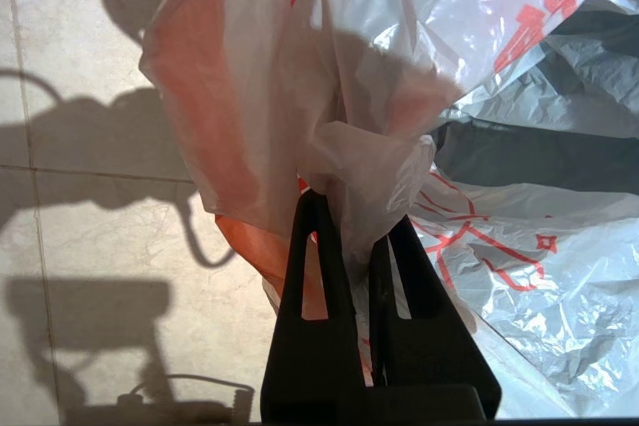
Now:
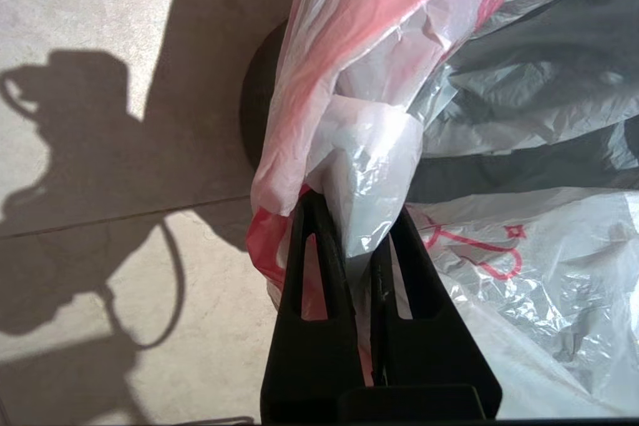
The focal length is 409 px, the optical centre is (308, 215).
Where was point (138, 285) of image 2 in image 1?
[186, 244]
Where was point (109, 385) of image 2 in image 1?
[139, 324]
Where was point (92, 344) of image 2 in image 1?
[134, 284]
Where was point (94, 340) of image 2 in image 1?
[138, 281]
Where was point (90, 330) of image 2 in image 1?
[137, 272]
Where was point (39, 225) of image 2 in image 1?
[117, 170]
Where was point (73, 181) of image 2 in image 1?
[156, 138]
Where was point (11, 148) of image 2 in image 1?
[112, 97]
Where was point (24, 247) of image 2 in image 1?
[100, 185]
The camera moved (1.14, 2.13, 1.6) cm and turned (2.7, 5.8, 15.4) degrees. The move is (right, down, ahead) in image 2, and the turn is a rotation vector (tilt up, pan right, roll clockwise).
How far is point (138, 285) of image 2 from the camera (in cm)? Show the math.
Same point in image 1: (186, 244)
Lens distortion: small
With the camera's turn undone = (186, 244) rotated by (-2.7, -5.8, -15.4) degrees = (154, 303)
Shift in y = 303 - 285 = 18 px
Pixels from centre = 303 - 215 = 88 px
Depth = (focal length · move down - pixels from centre · move ahead) / shift = (409 · 2.13 - 88 · 1.6) / 18 = (871.17 - 140.8) / 18 = 730.37 / 18 = 40.6 cm
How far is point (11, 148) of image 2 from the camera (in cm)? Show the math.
Same point in image 1: (112, 97)
Lens distortion: small
With the camera's turn undone = (112, 97) rotated by (-2.7, -5.8, -15.4) degrees = (37, 175)
Shift in y = 175 - 148 = 27 px
Pixels from centre = 175 - 215 = -40 px
Depth = (focal length · move down - pixels from centre · move ahead) / shift = (409 · 2.13 - (-40) · 1.6) / 27 = (871.17 - (-64)) / 27 = 935.17 / 27 = 34.6 cm
